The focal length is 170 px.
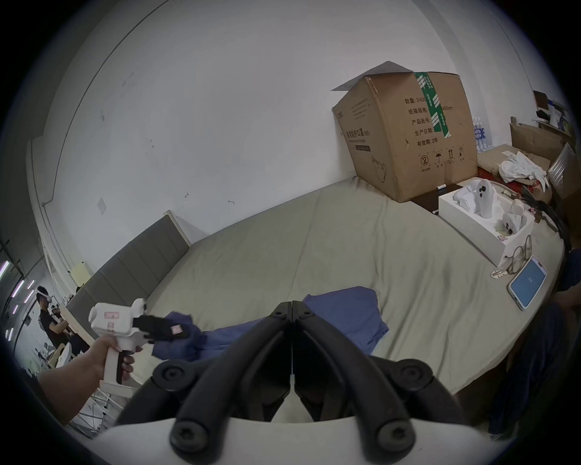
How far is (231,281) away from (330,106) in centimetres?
116.2

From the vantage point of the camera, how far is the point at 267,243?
74.4cm

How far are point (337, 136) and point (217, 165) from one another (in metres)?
0.862

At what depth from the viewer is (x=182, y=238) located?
4.377 feet

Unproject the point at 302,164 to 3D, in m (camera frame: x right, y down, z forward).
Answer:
(0.084, -0.464, 1.103)

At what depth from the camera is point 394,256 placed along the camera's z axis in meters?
0.385

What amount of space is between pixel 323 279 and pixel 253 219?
0.826m

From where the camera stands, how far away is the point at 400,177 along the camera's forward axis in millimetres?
539

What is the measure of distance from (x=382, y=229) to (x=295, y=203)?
0.667m

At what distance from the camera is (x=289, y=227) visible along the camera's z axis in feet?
2.631

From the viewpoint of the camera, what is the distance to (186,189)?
3.929 ft

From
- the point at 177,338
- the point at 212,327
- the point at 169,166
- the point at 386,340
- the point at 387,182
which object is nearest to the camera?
the point at 386,340

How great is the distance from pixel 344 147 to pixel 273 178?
542mm

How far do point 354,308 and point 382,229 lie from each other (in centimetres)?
29.8

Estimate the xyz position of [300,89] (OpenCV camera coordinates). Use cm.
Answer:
(6.6, -93.2, 86.3)

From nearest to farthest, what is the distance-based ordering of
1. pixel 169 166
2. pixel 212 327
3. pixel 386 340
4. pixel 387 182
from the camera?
pixel 386 340 < pixel 212 327 < pixel 387 182 < pixel 169 166

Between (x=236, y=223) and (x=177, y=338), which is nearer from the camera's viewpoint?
(x=177, y=338)

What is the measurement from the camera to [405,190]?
0.559m

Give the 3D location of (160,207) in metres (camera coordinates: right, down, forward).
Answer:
(-1.185, -0.233, 1.267)

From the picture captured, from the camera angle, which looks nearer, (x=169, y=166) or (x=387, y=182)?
(x=387, y=182)

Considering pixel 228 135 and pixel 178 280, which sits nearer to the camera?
pixel 178 280

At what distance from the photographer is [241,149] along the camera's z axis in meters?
1.062

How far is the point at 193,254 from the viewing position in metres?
1.095
